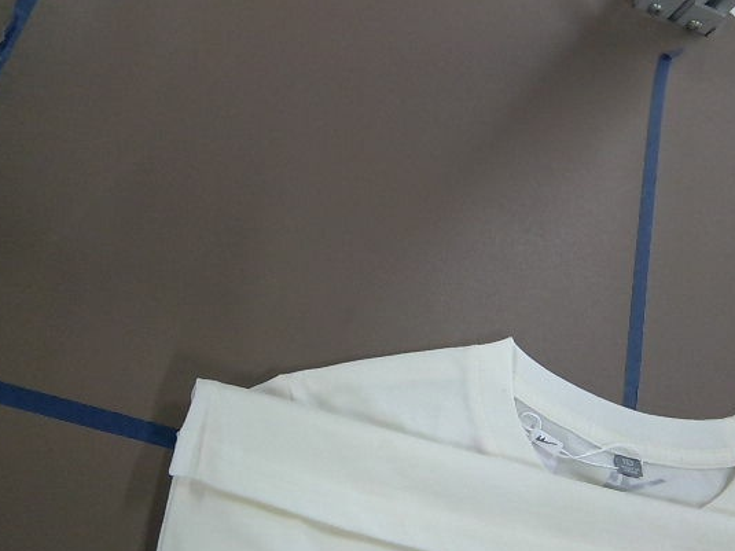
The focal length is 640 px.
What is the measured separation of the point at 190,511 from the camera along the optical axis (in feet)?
0.974

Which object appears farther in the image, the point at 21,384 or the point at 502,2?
the point at 502,2

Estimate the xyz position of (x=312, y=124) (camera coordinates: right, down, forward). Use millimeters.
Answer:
(-33, -89, 381)

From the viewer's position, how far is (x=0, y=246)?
315 mm

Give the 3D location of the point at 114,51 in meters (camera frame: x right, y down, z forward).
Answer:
(-0.144, -0.127, 0.364)

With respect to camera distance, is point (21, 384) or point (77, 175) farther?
point (77, 175)

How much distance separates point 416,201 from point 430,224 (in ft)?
0.054

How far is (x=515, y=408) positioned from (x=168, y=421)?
185 millimetres

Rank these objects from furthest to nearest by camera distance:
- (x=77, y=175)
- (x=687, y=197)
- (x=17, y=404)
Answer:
(x=687, y=197)
(x=77, y=175)
(x=17, y=404)

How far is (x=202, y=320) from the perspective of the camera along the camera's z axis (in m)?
0.329

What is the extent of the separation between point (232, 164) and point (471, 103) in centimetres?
16.0

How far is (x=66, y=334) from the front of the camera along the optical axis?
0.310 m

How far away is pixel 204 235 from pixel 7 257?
9.6cm

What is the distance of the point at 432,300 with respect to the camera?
0.365 metres

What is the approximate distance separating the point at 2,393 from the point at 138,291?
7.8 cm

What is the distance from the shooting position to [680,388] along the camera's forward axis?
1.271ft

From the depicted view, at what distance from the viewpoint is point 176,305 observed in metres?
0.327

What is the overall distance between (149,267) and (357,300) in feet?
0.368

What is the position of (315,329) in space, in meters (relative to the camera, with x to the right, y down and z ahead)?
(-0.028, 0.029, 0.342)

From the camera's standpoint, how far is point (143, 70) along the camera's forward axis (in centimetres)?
36.5

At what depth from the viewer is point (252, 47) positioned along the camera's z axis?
1.271ft

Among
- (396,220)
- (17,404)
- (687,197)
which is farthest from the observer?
(687,197)

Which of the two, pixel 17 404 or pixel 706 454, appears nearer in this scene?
pixel 17 404
